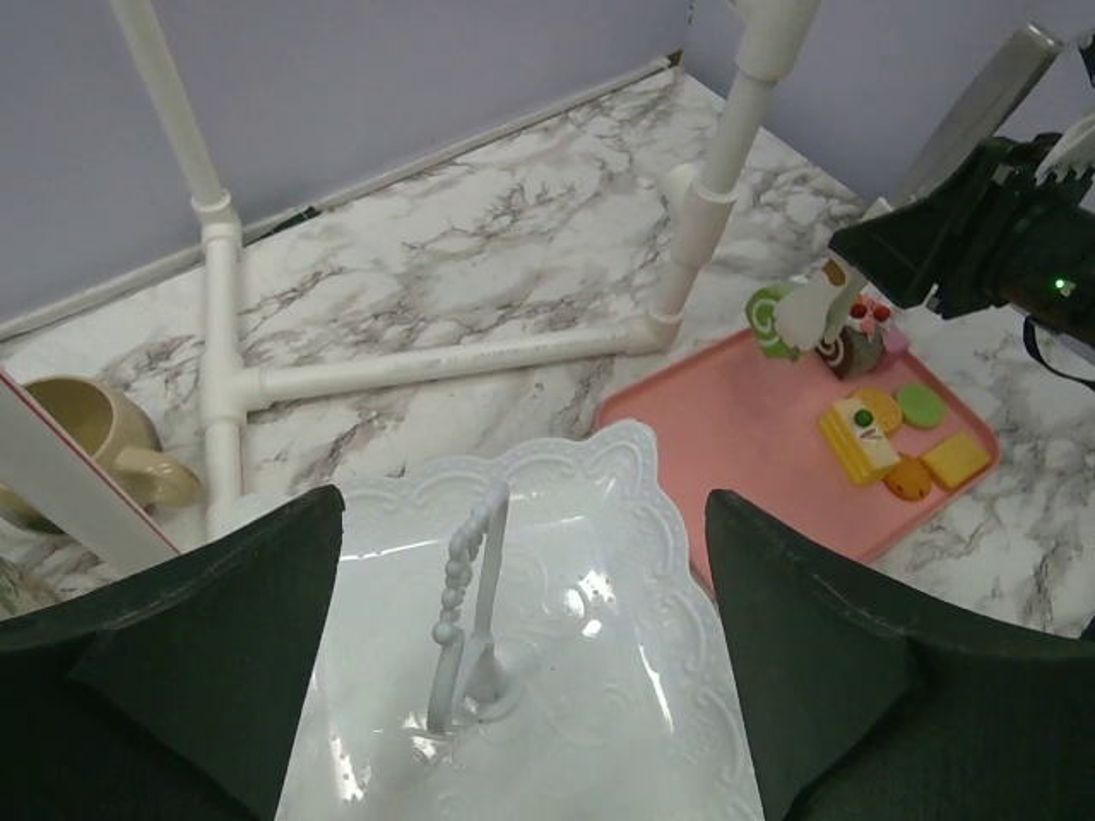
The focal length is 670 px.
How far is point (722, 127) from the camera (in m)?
0.42
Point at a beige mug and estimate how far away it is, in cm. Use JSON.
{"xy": [112, 428], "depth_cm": 42.1}
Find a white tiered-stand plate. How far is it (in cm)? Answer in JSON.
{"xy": [625, 727], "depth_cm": 19.8}
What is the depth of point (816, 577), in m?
0.09
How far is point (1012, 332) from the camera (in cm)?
66.2
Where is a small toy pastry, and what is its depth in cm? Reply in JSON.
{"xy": [911, 479], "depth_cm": 54.7}
